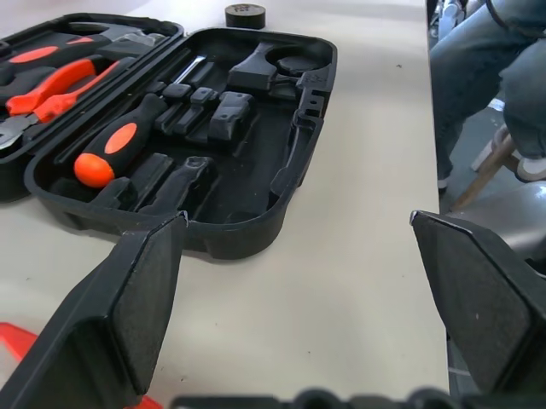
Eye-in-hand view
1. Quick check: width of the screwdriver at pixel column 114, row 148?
~2.5 cm
